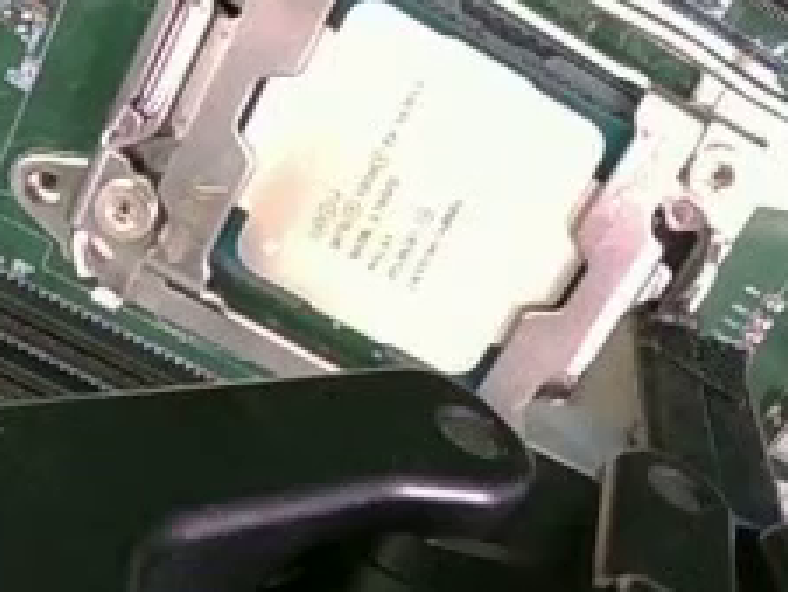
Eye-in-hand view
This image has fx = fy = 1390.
### Looking at the picture, what's the actual width of the cpu at (418,169)? No need to be exact.
My estimate is 48 millimetres.

### Camera-to-cover at (187,36) range? No need to be exact.
About 183 millimetres from the camera.

### Q: distance between the cpu at (418,169) and the cover at (187,36)? No need to be exact.
35 millimetres or so.

